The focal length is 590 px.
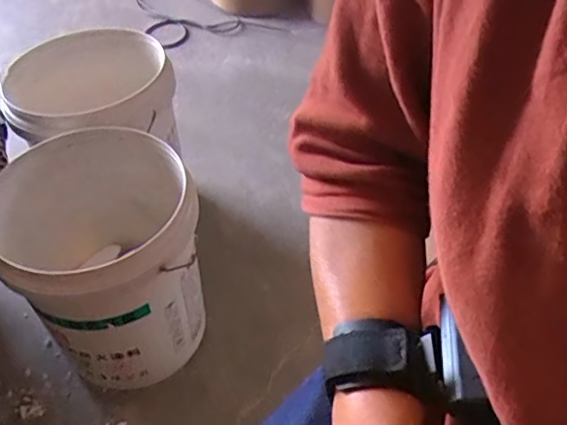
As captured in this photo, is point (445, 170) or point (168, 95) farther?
point (168, 95)

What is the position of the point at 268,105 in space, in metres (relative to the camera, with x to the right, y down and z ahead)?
(-0.035, -0.250, 1.377)

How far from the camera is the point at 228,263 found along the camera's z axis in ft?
3.555

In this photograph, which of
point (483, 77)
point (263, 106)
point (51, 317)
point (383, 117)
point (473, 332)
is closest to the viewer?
point (483, 77)

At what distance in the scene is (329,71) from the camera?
0.329 meters

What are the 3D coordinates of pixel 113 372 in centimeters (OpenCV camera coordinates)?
(-26.5, 24.8, 91.2)

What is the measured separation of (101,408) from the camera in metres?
0.954

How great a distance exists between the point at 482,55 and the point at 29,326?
101.9 centimetres

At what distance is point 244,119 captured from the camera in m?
1.345

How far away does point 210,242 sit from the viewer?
1106 mm

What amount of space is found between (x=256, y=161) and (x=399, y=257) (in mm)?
959

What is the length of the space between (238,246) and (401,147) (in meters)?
0.811

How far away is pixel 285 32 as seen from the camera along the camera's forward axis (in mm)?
1505

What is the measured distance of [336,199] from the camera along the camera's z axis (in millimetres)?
342

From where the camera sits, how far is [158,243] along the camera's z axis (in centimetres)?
75.9

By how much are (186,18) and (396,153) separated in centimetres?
130.1

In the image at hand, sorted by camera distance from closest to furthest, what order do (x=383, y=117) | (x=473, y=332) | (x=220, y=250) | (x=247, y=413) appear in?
(x=473, y=332)
(x=383, y=117)
(x=247, y=413)
(x=220, y=250)

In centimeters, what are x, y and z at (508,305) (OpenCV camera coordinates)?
(8.9, 3.7, 23.4)

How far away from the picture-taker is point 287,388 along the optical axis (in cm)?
97.4

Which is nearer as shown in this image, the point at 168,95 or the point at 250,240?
the point at 168,95

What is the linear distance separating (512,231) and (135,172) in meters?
0.762

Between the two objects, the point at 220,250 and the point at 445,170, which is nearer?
the point at 445,170

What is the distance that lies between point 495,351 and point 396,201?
0.111 meters
